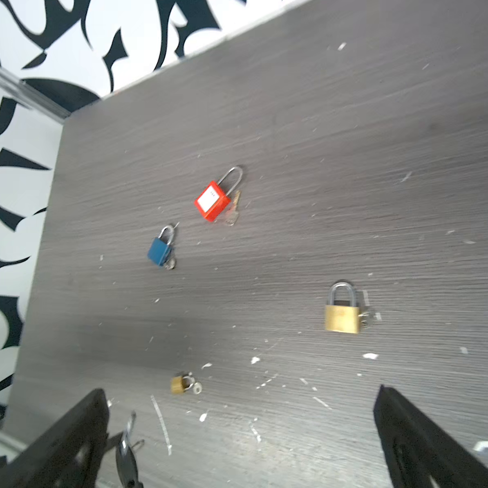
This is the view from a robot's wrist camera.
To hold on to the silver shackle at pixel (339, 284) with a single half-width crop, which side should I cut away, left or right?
left

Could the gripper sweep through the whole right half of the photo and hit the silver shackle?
yes

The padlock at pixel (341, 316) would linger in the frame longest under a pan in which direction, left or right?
right

